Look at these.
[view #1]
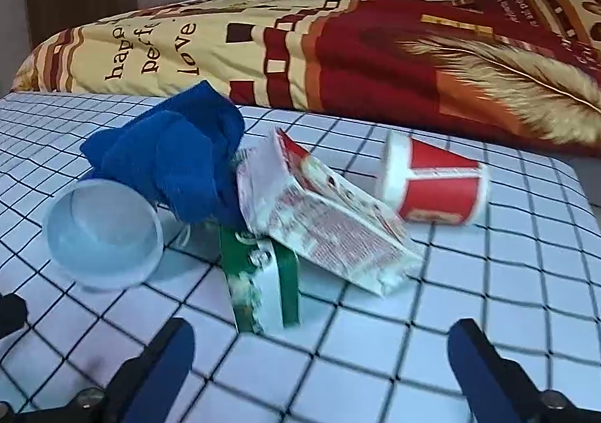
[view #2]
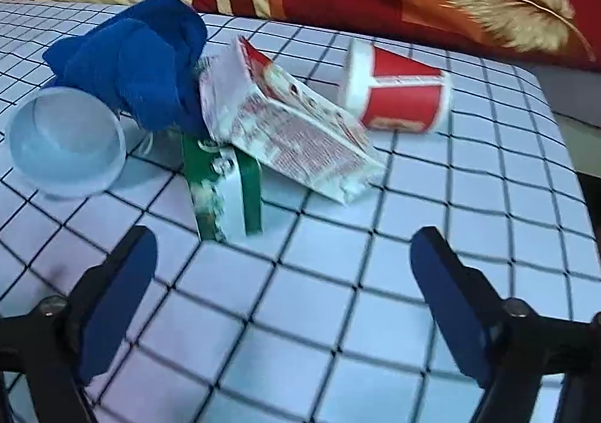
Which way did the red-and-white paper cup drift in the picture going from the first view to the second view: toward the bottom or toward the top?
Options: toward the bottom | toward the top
toward the top

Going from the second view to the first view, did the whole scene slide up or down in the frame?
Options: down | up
down

